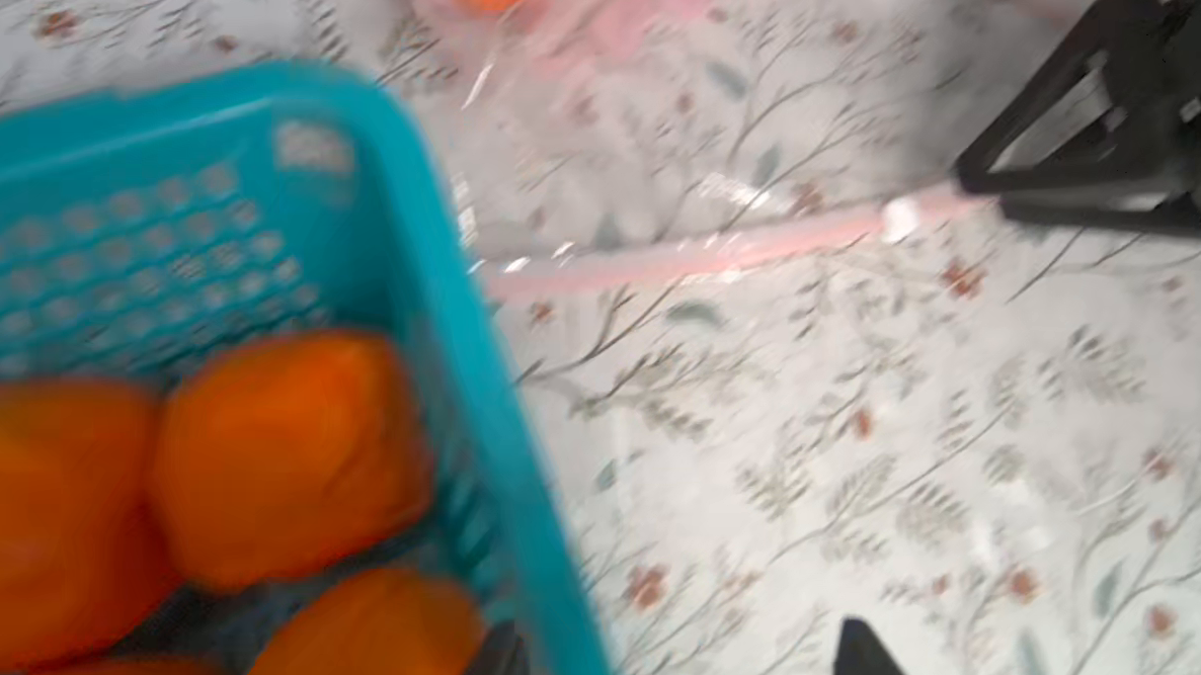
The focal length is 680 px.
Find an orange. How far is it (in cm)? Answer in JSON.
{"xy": [295, 469], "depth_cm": 17.8}
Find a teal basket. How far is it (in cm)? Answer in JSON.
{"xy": [112, 233], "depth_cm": 17.6}
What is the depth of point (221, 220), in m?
0.188
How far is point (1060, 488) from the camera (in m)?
0.273
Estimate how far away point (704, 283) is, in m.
0.280
